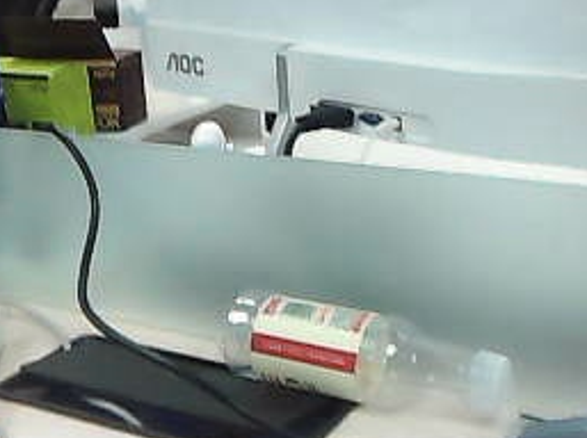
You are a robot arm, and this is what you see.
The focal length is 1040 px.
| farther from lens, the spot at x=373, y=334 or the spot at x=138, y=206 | spot at x=138, y=206 |
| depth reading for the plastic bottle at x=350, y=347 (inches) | 28.5 |
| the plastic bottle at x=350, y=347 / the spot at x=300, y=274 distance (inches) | 4.0 |
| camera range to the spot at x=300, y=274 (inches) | 31.8 |
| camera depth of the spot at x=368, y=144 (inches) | 36.0 |
